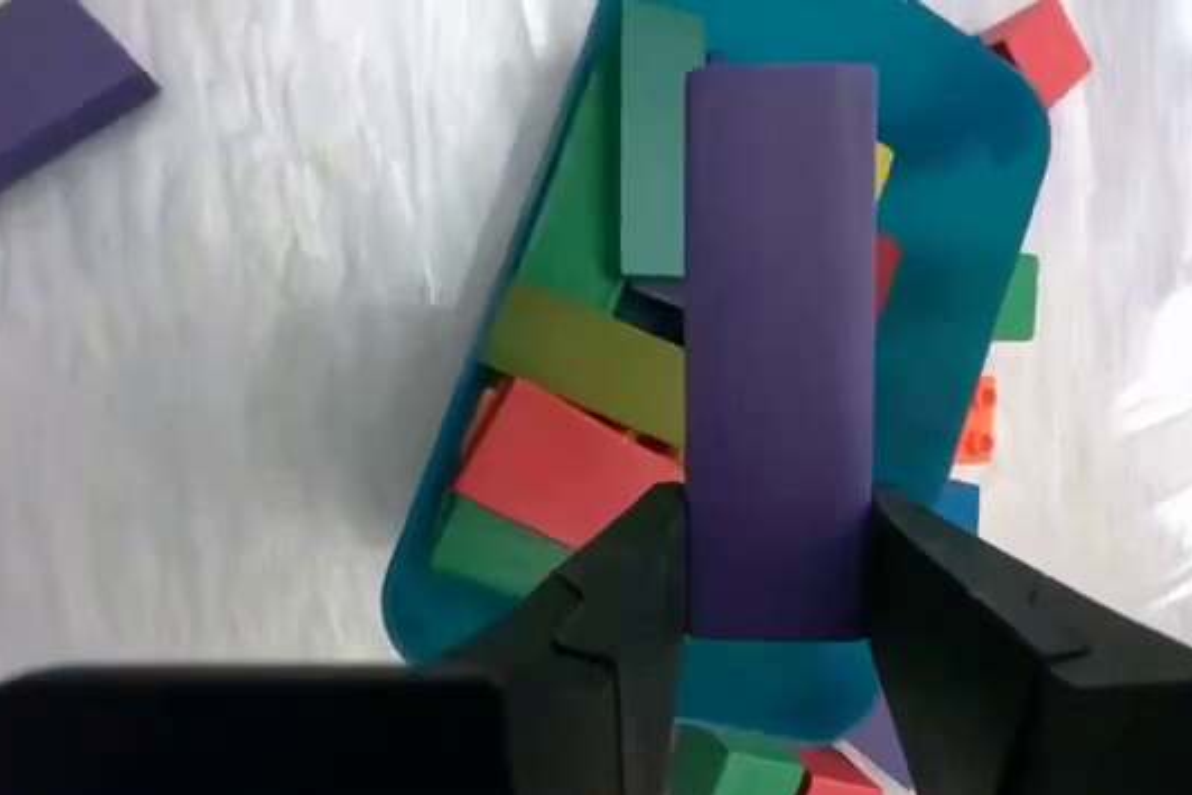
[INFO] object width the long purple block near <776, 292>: 24 millimeters
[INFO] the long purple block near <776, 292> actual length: 72 millimeters
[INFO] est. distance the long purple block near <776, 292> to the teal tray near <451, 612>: 116 millimeters
